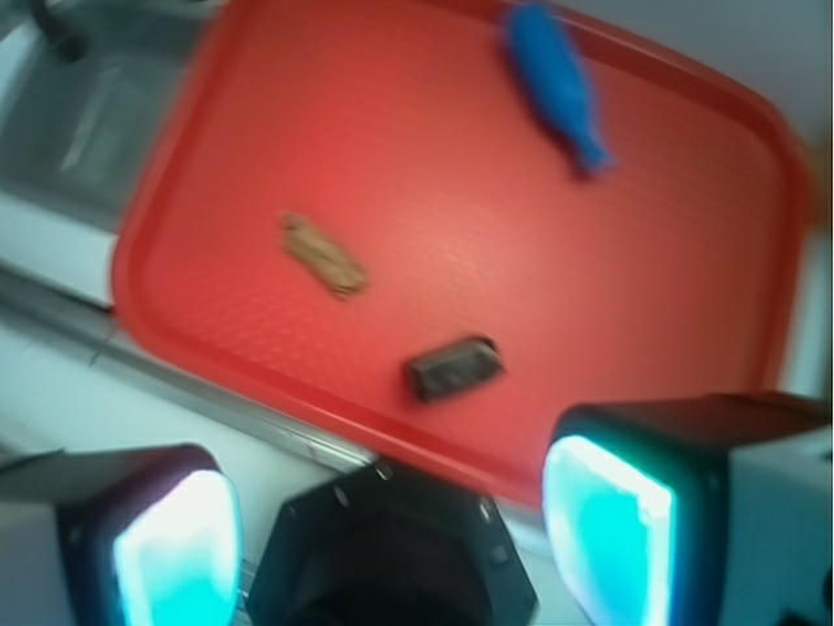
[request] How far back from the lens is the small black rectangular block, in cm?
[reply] Roughly 22.4 cm.
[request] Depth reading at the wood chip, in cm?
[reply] Roughly 25.6 cm.
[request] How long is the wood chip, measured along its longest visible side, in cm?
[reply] Roughly 6.4 cm.
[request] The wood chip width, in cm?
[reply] Roughly 2.3 cm.
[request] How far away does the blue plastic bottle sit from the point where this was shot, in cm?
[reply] Roughly 25.1 cm.
